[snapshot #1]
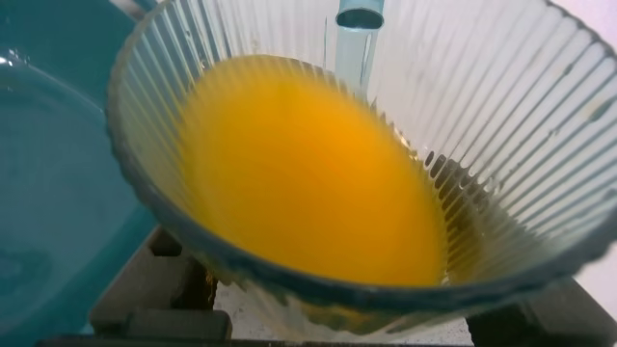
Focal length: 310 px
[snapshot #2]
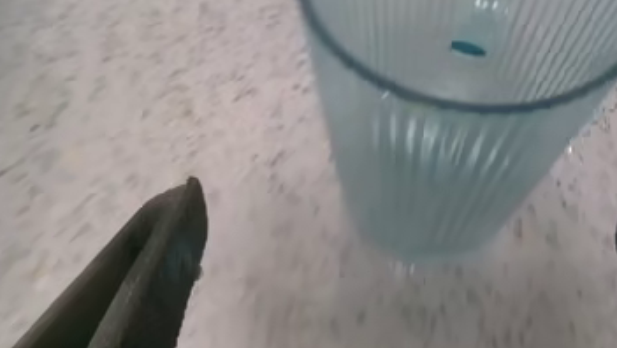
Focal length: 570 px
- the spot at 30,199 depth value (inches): 9.3
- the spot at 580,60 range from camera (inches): 6.0
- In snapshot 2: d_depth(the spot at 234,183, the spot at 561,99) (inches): 4.7
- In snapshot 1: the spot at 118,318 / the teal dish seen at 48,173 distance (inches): 7.0
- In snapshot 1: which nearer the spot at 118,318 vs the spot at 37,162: spot at 118,318
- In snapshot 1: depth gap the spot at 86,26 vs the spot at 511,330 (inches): 4.6
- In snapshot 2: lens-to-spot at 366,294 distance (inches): 8.1
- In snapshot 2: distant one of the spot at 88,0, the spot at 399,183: spot at 88,0
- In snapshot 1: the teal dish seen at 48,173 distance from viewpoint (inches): 7.5
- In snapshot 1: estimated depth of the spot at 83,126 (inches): 8.2
